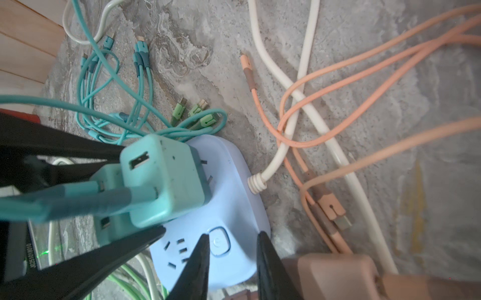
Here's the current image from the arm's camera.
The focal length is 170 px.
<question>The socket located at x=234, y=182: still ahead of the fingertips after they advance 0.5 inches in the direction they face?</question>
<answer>yes</answer>
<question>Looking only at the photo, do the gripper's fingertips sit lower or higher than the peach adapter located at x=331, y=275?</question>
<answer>higher</answer>
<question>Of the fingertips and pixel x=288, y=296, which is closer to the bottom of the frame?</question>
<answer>pixel x=288, y=296</answer>
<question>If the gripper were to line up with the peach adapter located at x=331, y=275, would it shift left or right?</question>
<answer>right</answer>
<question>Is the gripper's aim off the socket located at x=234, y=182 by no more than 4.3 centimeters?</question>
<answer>yes</answer>
